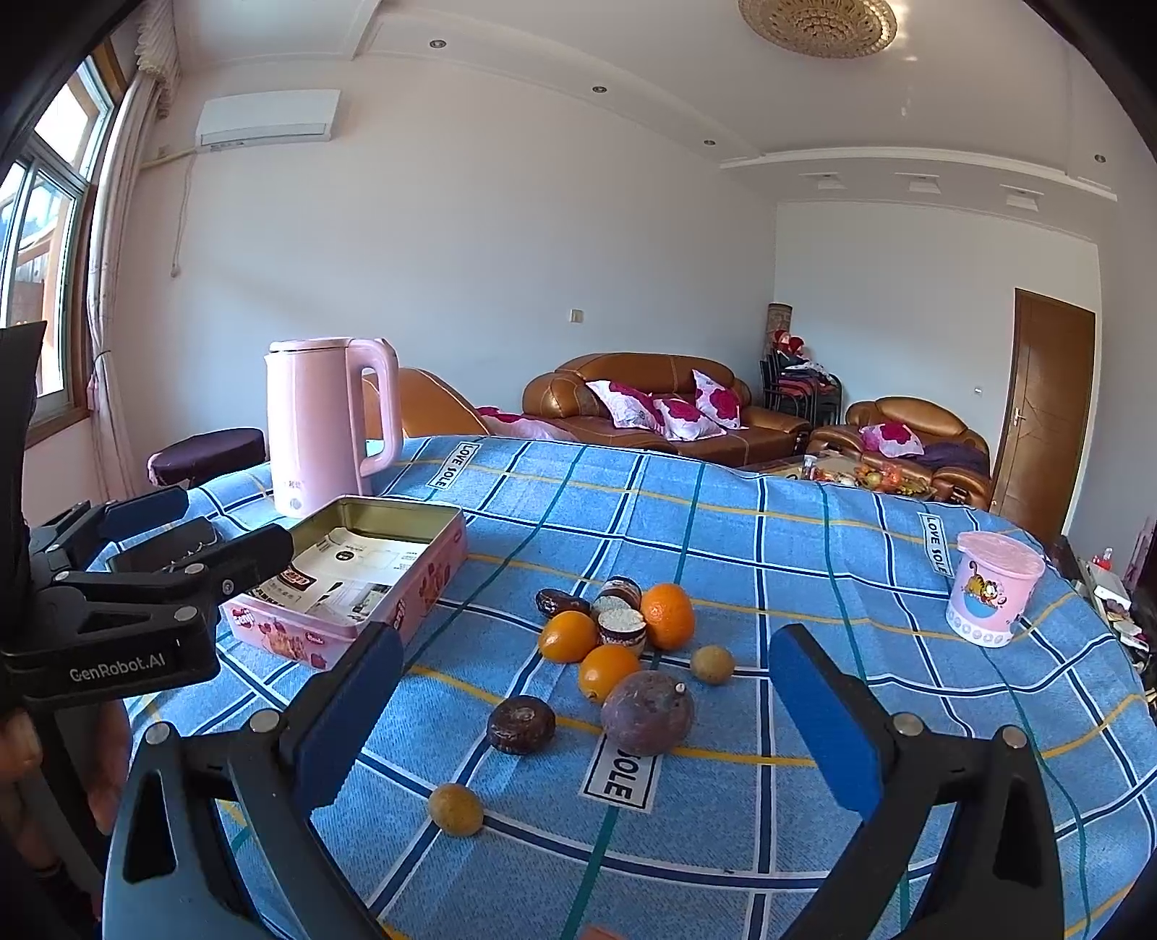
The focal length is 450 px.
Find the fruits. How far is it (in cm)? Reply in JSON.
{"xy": [615, 651], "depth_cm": 25.6}
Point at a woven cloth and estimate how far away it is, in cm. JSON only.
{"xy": [723, 521], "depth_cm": 46.8}
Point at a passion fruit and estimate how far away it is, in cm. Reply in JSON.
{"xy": [646, 711], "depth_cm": 20.0}
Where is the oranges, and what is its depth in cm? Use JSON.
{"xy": [666, 615], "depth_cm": 28.7}
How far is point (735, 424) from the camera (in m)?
3.02
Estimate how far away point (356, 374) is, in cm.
46.7
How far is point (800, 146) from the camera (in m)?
2.48
